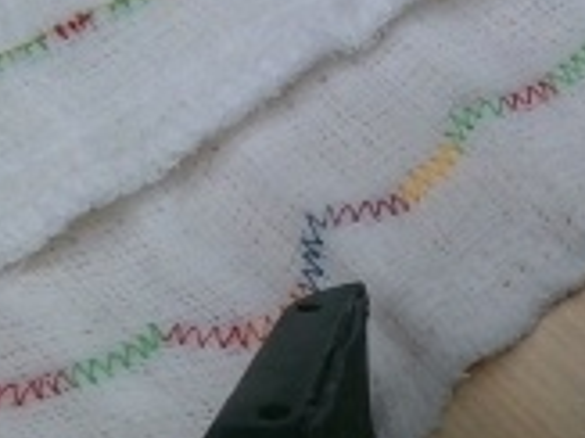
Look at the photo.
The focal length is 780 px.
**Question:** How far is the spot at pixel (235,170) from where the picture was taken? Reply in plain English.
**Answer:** Seen from the camera, the spot at pixel (235,170) lies at a depth of 13.1 cm.

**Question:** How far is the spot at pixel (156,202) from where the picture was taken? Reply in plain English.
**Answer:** Seen from the camera, the spot at pixel (156,202) lies at a depth of 13.0 cm.

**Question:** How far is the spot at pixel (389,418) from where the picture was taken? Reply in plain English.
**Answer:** Seen from the camera, the spot at pixel (389,418) lies at a depth of 10.9 cm.

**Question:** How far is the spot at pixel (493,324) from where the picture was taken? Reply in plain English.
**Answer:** Seen from the camera, the spot at pixel (493,324) lies at a depth of 11.2 cm.

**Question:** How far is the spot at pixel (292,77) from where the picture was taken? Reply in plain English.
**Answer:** Seen from the camera, the spot at pixel (292,77) lies at a depth of 13.6 cm.

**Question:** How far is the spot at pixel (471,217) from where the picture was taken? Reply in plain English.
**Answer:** Seen from the camera, the spot at pixel (471,217) lies at a depth of 12.1 cm.

